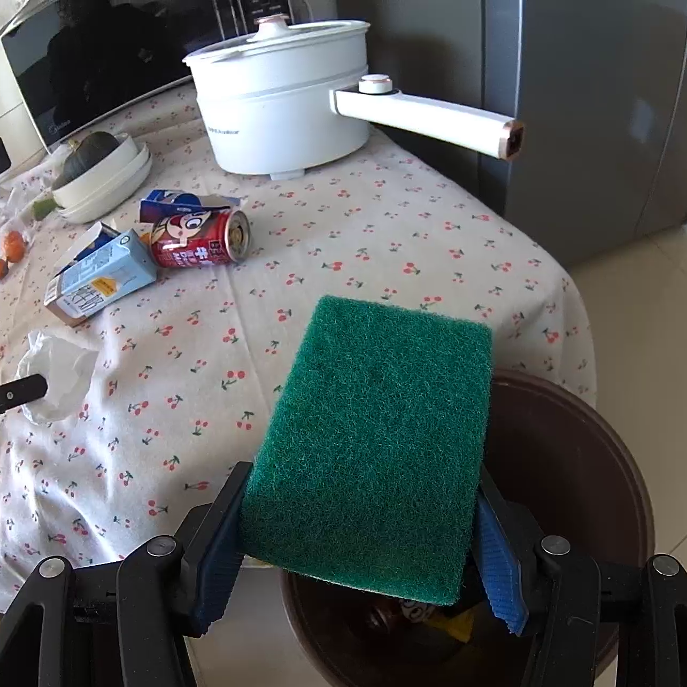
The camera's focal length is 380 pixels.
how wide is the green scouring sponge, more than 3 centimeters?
yep
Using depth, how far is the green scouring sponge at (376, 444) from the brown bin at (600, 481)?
Roughly 24.9 centimeters in a straight line.
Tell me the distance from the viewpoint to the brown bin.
Roughly 24.9 centimeters.
